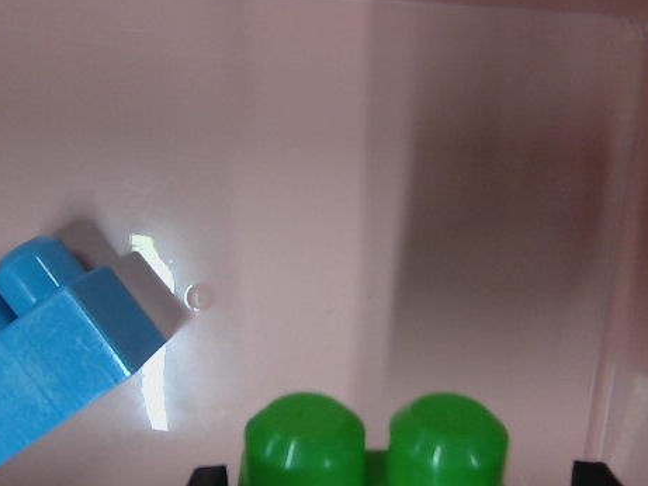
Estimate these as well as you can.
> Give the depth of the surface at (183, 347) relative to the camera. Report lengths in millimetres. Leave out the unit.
258
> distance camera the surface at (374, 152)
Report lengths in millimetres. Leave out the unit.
239
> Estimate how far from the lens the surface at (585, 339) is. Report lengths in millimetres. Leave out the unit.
244
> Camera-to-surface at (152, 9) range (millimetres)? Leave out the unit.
236
